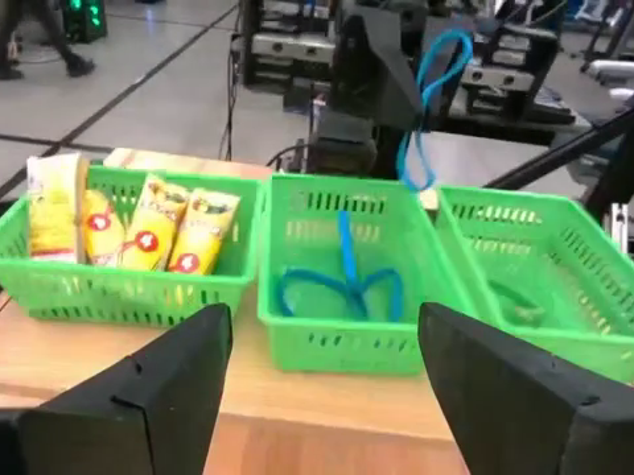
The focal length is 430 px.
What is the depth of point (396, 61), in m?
0.22
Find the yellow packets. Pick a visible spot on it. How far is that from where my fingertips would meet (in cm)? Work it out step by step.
Where the fingertips would meet: pixel (325, 316), depth ≈ 11.0 cm
Yellow packets: pixel (145, 226), depth ≈ 26.6 cm
Forward = object depth - fingertip depth = 26.6 - 11.0 = 15.6 cm
Right of the fingertips ≈ -9.7 cm
Down from the fingertips ≈ -2.9 cm
Distance = √(forward² + right² + down²) = √(15.6² + (-9.7)² + (-2.9)²) = 18.6 cm
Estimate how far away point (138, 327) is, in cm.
26.5
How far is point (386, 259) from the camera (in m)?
0.34
